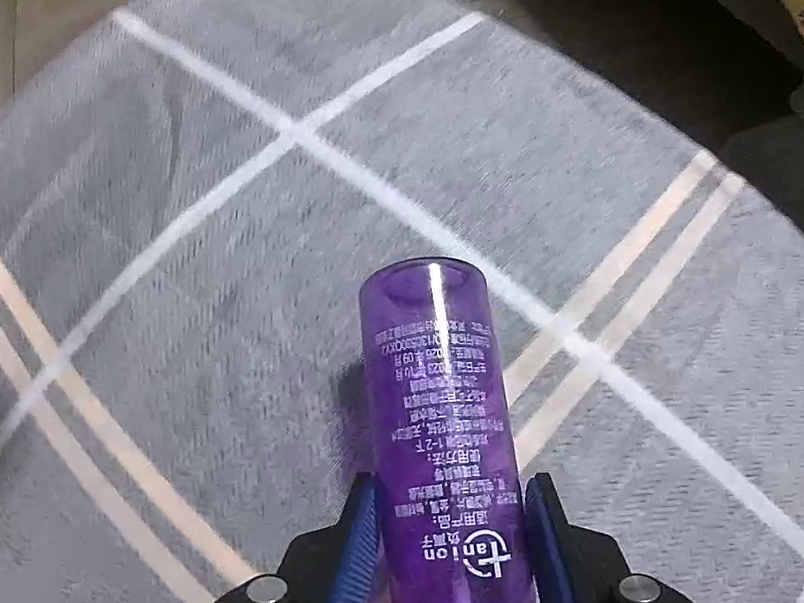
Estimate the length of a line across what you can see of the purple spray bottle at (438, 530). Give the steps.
True span ≈ 2.9 cm
Edges: (382, 538), (522, 519)
Apparent span = √((522 - 382)² + (538 - 519)²) = 141 px
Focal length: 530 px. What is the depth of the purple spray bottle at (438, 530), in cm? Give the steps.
Distance from the camera = focal length × true span / apparent span = 530 × 2.9 / 141 = 10.9 cm
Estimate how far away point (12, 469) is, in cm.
12.7
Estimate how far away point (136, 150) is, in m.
0.165
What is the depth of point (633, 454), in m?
0.153
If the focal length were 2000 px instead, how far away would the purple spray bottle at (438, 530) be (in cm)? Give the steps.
Distance from the camera = focal length × true span / apparent span = 2000 × 2.9 / 141 = 41.1 cm
